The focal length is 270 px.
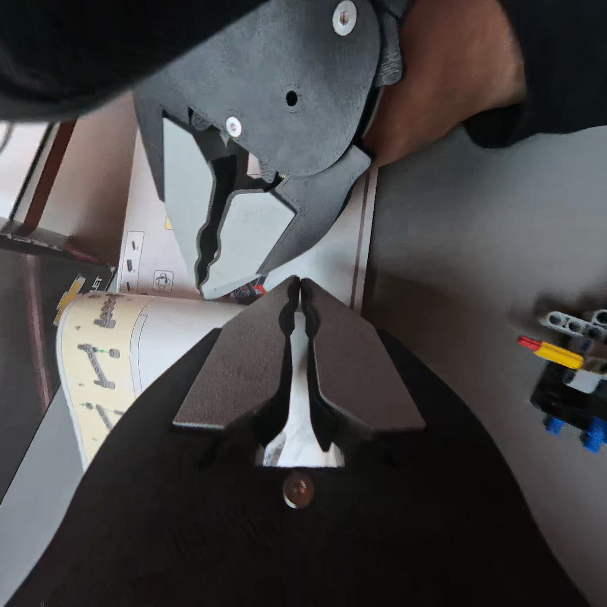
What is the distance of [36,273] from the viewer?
0.560 feet

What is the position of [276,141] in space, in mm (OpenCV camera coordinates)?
(-9, -52, 86)

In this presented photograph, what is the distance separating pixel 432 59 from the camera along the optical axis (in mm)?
102

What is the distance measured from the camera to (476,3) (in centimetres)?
9.9

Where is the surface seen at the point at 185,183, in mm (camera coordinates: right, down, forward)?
(-51, -52, 115)

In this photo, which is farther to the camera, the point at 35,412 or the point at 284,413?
the point at 35,412

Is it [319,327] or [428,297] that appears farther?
[428,297]

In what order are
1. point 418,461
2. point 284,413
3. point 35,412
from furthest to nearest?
point 35,412 → point 284,413 → point 418,461

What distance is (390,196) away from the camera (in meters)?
0.168

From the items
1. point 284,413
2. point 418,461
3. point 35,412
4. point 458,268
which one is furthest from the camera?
point 35,412

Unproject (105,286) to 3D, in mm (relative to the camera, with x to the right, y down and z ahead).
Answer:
(-162, -14, 216)

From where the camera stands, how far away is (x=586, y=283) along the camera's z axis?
140 mm

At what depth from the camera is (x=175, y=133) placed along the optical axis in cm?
10.2

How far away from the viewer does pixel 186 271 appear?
0.640 ft

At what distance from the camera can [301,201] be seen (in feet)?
0.326

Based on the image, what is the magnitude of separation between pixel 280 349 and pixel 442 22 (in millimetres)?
132

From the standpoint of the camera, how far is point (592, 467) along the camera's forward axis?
5.28 inches

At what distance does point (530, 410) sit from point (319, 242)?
15.0 cm

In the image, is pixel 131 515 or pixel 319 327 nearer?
pixel 131 515

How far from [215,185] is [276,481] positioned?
0.349ft

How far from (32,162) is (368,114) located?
0.329 metres

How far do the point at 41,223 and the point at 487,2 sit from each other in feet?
1.129

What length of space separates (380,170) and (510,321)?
4.62 inches
